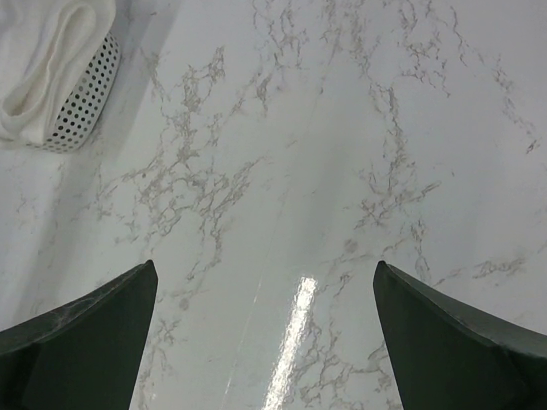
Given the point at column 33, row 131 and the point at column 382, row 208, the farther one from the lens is the point at column 33, row 131.
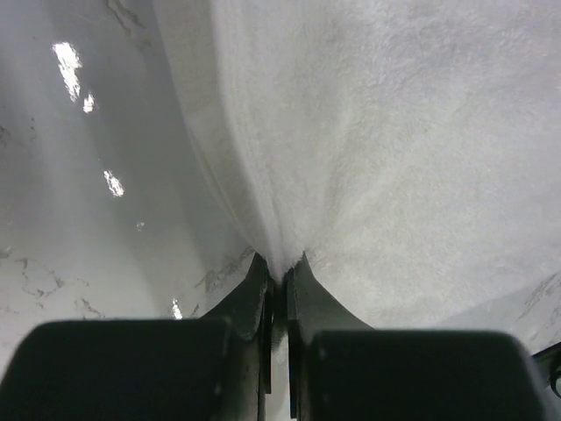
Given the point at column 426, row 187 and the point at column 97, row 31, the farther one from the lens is the point at column 426, row 187.
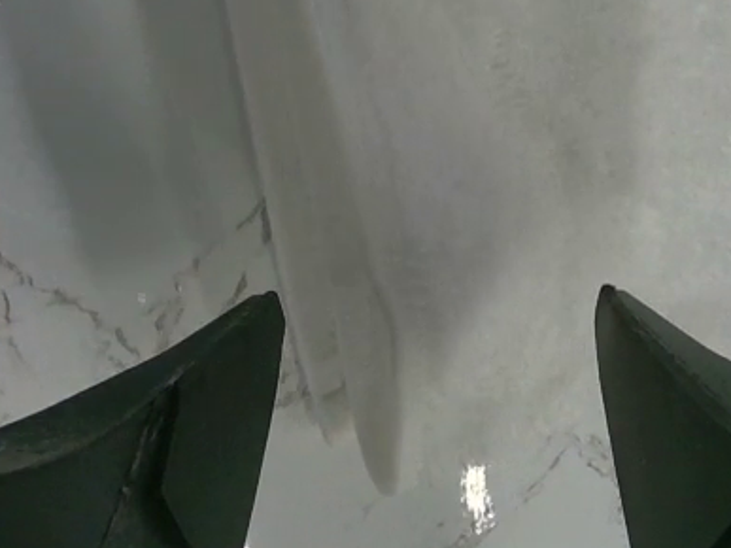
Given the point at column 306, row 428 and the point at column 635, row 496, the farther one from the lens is the point at column 306, row 428.
